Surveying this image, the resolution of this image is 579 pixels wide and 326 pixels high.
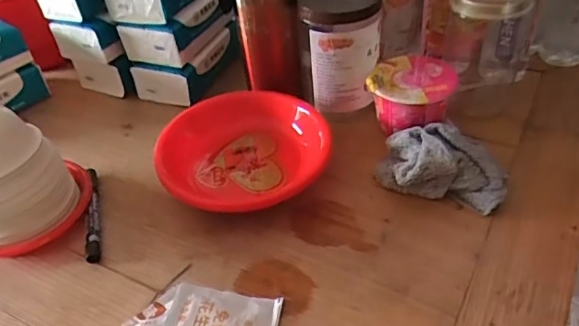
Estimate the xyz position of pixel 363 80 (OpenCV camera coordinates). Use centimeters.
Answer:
(8.9, -10.0, 62.0)

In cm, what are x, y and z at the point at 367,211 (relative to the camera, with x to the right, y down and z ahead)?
(8.2, 5.1, 54.4)

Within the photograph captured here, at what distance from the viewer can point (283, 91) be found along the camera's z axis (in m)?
0.666

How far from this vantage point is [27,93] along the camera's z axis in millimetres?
728

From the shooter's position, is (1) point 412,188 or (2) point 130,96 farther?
(2) point 130,96

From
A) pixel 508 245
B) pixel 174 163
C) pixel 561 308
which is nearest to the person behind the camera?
pixel 561 308

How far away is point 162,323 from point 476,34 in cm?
55.4

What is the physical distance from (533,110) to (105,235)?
20.62 inches

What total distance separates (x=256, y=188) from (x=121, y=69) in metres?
0.282

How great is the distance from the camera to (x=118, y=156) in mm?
637

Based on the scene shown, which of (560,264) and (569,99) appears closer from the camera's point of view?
(560,264)

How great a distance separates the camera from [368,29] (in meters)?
0.576

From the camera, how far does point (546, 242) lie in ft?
1.623

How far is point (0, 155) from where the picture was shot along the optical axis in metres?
0.493

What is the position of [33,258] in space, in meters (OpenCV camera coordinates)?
(-0.263, 0.098, 0.529)

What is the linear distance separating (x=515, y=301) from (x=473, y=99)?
10.58 inches

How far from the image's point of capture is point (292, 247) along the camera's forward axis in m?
0.514

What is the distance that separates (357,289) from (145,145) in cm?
32.9

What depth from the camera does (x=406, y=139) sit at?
55.8cm

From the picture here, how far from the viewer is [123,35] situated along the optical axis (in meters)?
0.665

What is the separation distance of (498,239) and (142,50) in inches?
18.91

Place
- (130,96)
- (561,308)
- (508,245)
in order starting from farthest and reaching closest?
(130,96), (508,245), (561,308)
